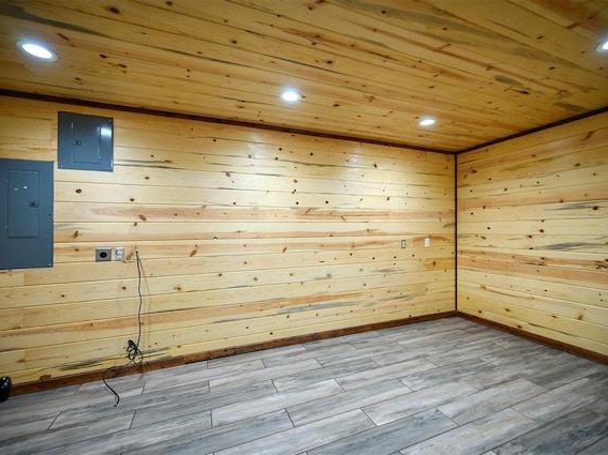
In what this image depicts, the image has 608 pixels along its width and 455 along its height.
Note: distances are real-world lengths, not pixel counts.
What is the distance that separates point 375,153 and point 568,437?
3.03m

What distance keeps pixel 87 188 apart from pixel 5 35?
45.0 inches

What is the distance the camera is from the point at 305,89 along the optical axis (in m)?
2.27

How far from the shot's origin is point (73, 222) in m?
2.42

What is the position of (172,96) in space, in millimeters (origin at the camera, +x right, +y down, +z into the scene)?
(-1128, -1117, 2392)

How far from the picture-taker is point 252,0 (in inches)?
55.4

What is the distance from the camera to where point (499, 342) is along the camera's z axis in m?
3.21

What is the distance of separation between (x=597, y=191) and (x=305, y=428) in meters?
3.44

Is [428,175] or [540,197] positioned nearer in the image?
[540,197]

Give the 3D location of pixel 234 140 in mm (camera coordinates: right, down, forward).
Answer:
(-731, -908, 2929)

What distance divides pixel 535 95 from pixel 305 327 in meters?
3.15

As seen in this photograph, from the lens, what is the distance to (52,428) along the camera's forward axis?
1.89 metres

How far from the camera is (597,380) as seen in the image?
240 cm

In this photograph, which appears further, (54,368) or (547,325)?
(547,325)

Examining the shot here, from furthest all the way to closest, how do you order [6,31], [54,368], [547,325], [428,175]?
[428,175] → [547,325] → [54,368] → [6,31]

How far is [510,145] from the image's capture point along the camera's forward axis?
11.4 ft

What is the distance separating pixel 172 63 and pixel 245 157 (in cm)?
115

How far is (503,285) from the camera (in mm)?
3565

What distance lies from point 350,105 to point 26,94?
2.71 metres

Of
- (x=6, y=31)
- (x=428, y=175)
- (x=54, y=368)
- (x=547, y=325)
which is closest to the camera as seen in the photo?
(x=6, y=31)

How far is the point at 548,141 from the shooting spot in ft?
10.2

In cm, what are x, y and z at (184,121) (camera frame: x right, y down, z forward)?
(-117, -104, 275)

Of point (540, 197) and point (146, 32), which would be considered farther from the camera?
point (540, 197)
